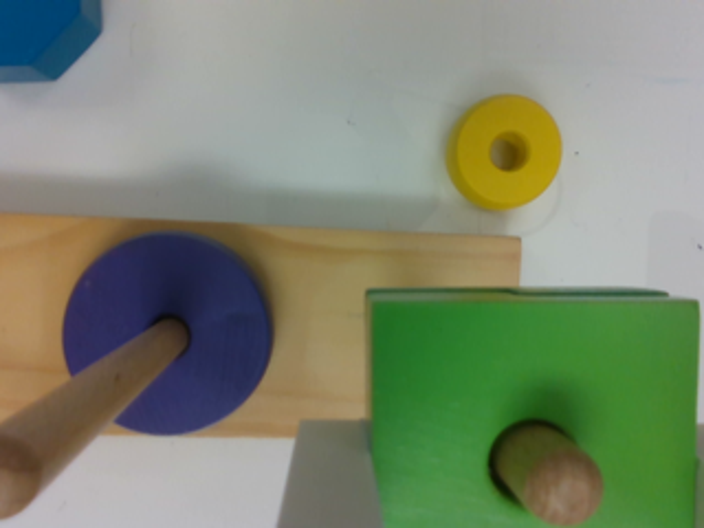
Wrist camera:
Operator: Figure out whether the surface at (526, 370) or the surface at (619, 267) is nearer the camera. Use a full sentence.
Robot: Checking the surface at (619, 267) against the surface at (526, 370), the one with less depth is the surface at (526, 370).
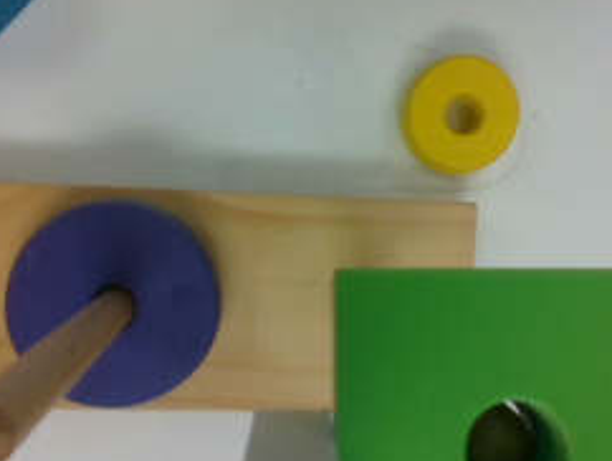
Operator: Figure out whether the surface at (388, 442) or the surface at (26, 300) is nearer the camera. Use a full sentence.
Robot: Checking the surface at (26, 300) against the surface at (388, 442), the one with less depth is the surface at (388, 442).
